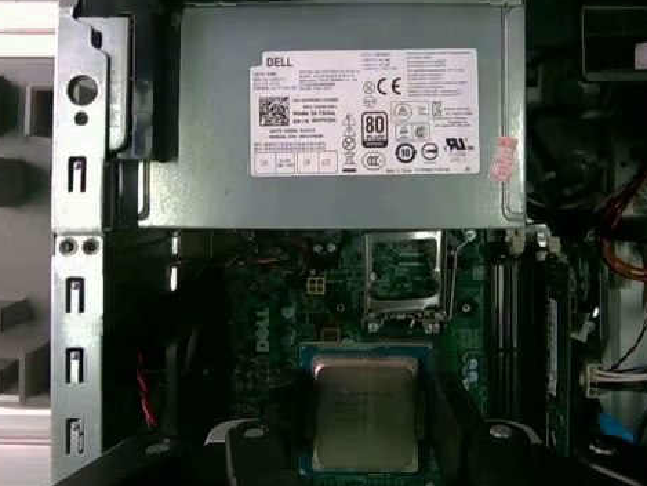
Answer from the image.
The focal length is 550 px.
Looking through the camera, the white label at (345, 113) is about 19 cm away.
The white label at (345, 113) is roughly 4 cm across.
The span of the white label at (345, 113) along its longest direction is 8 cm.
